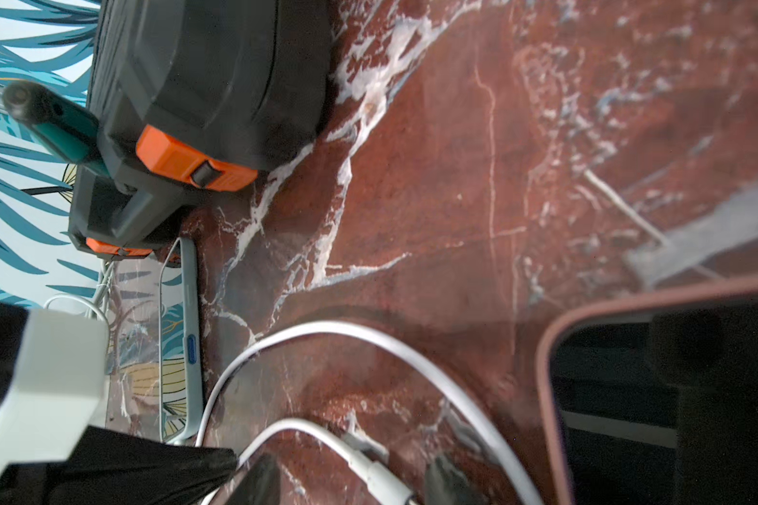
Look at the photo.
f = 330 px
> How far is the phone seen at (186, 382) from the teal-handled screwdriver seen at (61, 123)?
Best guess: 15.8 centimetres.
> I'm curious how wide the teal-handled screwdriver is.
2.6 centimetres or so.
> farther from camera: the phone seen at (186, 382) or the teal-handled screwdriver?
The phone lies farther out.
